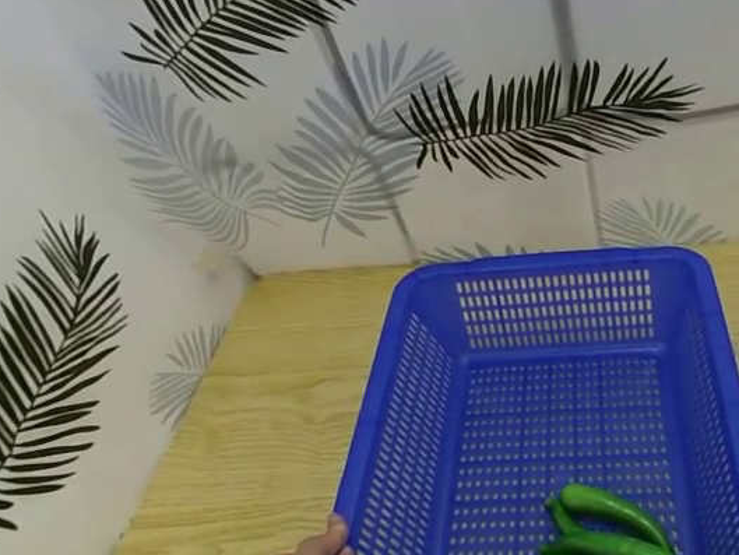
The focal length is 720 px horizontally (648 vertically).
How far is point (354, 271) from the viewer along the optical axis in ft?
2.76

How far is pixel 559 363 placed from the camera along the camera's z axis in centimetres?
64.0

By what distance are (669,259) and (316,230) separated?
367mm

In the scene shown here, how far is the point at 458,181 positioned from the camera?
712 millimetres

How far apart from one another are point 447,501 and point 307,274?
369 millimetres

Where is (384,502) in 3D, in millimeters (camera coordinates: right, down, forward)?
(12, 169, 520)

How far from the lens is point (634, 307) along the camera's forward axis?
23.74 inches

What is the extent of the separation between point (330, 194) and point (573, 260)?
0.25 meters

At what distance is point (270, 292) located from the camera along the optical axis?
849 mm

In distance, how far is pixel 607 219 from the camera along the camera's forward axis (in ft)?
2.31

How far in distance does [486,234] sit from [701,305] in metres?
0.29

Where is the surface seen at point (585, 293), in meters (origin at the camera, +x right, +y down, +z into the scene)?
(0.183, 0.017, 0.606)

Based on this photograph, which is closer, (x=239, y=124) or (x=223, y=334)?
(x=239, y=124)

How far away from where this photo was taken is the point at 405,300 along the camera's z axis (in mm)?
621

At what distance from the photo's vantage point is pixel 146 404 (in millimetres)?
684

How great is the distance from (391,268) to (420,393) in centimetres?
25.4

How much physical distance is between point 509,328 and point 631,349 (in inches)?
4.41

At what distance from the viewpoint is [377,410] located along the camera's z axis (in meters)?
0.54

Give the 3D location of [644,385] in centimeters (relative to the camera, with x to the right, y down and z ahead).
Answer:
(23.3, 10.6, 59.7)
